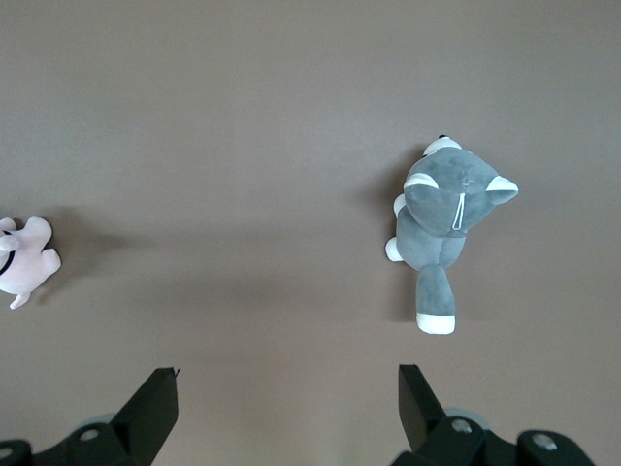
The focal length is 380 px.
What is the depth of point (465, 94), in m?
0.58
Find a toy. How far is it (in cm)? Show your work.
Position in the image: (26, 264)
Endpoints: (30, 218), (30, 292)
Span in pixels = 292 - 218 = 74 px
Actual span: about 11.7 cm
Depth = focal length * actual span / span in pixels = 380 * 11.7 / 74 = 60.1 cm
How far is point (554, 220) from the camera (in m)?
0.61
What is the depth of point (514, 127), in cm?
58.7
